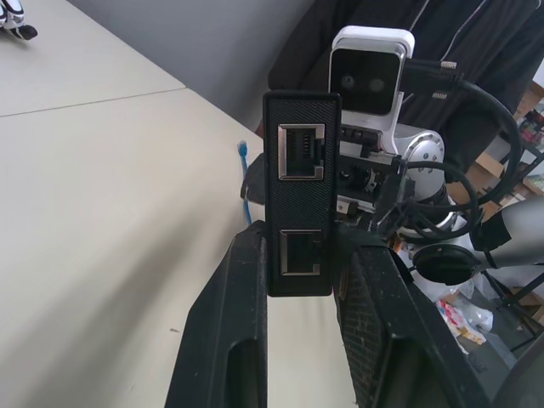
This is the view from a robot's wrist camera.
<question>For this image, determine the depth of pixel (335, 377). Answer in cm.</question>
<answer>27.0 cm.</answer>
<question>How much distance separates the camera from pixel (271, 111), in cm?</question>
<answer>9.1 cm.</answer>
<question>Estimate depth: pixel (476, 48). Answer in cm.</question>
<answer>71.8 cm.</answer>
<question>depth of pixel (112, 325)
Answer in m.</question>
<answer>0.204 m.</answer>
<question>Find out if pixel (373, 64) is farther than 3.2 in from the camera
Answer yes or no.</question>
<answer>Yes.</answer>
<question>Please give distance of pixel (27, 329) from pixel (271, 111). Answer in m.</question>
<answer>0.180 m.</answer>
